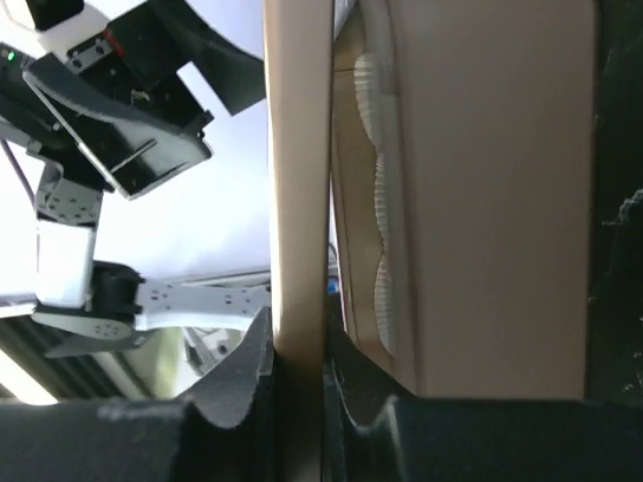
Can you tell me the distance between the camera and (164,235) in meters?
1.038

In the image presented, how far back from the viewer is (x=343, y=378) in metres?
0.086

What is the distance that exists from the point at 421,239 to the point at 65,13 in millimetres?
313

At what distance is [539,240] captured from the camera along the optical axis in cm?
13.6

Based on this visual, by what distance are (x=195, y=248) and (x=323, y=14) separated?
1043 mm

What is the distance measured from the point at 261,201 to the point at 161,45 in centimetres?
65.5

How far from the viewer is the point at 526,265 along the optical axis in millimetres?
138

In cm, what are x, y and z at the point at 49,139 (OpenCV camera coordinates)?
(-22.8, -8.5, 37.8)

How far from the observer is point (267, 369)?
0.091 meters

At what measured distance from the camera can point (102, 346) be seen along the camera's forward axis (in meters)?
0.662

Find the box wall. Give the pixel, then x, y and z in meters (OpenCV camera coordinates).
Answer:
(479, 175), at (0.044, -0.018, 0.131)

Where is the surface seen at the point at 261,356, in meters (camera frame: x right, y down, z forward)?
(-0.013, 0.024, 0.096)

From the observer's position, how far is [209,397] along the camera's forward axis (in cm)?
7.3

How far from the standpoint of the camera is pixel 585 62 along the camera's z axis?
0.123 m

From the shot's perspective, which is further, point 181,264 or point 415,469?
point 181,264

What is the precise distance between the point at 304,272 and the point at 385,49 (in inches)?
2.60

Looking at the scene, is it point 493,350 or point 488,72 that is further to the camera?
point 493,350

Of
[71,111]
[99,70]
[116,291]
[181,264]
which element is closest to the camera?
[71,111]
